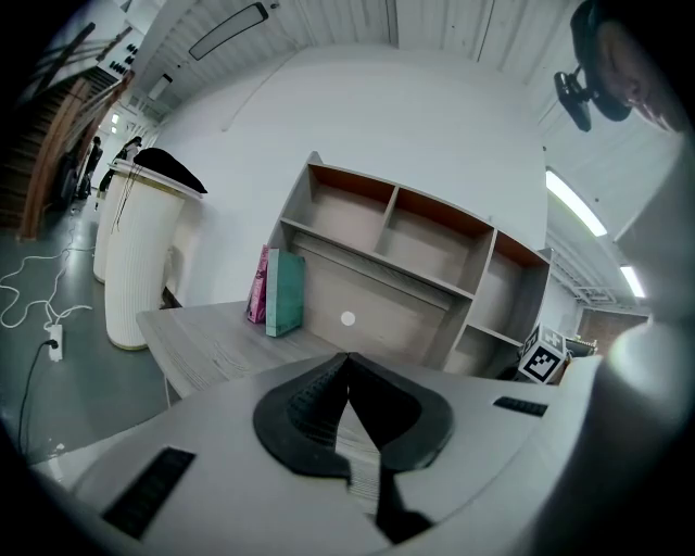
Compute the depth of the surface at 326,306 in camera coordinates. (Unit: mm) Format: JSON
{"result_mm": 584}
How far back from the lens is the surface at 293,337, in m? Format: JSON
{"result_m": 0.503}
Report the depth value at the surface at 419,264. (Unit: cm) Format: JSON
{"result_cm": 52.7}
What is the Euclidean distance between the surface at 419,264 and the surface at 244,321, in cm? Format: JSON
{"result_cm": 59.3}
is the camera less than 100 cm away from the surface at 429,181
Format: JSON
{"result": true}
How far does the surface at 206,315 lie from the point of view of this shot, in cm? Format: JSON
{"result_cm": 37.4}
